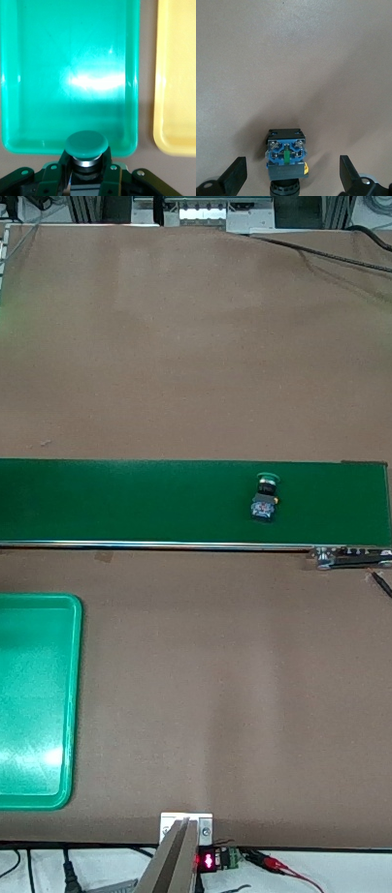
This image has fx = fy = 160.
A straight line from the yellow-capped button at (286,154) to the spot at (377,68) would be 13.0 cm long.
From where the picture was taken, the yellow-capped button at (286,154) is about 13.8 cm away.
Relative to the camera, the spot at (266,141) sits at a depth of 14.5 cm.
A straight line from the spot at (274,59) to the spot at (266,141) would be 7.8 cm long.
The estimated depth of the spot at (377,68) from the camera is 16.7 cm.
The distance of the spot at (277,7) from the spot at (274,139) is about 11.9 cm.
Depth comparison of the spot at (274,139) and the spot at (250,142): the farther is the spot at (250,142).
